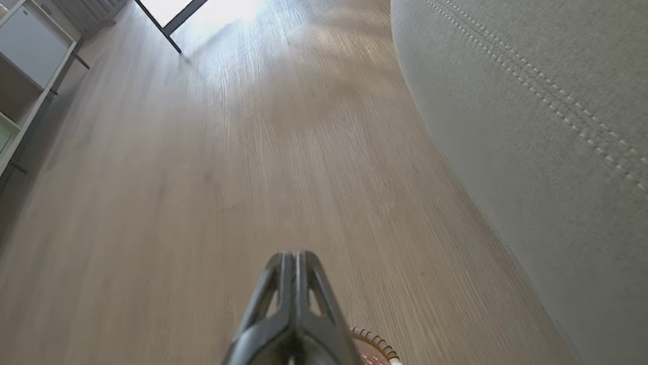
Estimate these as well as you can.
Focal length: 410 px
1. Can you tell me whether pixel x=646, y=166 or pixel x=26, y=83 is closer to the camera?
Pixel x=646, y=166
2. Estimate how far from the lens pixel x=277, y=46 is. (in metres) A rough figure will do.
1.3 metres
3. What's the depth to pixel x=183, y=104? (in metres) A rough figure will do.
1.4 metres
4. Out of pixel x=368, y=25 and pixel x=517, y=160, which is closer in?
Pixel x=517, y=160
